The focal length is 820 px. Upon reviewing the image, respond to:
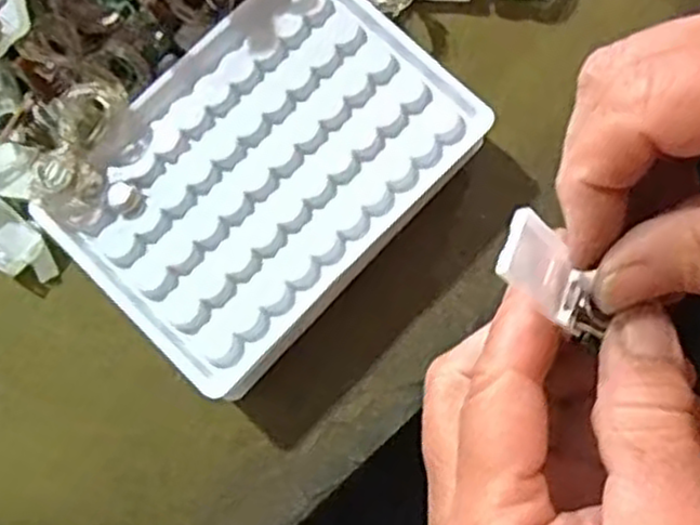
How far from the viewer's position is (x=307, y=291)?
0.27 meters

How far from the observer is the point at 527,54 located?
0.30m

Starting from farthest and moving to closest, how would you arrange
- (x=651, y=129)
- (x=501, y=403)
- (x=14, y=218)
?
(x=14, y=218), (x=501, y=403), (x=651, y=129)

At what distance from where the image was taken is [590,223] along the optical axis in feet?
0.64

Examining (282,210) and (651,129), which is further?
(282,210)

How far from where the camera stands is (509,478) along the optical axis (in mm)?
189

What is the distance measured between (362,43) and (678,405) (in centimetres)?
16.5

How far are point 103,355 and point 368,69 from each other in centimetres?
13.8

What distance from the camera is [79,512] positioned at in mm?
292

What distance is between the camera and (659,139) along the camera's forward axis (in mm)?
175

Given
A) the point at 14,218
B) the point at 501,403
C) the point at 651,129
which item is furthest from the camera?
the point at 14,218

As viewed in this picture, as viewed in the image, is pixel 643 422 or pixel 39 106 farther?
pixel 39 106

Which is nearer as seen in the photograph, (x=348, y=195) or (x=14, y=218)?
(x=348, y=195)

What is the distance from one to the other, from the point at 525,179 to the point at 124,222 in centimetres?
14.0

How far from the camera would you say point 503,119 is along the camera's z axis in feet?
0.98

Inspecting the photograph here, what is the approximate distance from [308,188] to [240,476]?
10.1cm

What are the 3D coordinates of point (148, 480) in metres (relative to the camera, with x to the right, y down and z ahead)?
(-0.068, 0.075, 0.292)

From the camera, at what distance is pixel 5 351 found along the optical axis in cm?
30.6

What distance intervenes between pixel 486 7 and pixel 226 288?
0.474 ft

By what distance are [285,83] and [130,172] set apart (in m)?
0.06

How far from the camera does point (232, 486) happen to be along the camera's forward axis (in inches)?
11.33

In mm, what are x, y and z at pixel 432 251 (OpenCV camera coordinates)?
(30, -4, 291)

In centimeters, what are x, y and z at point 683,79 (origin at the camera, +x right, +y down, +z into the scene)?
(7.4, -4.1, 17.4)
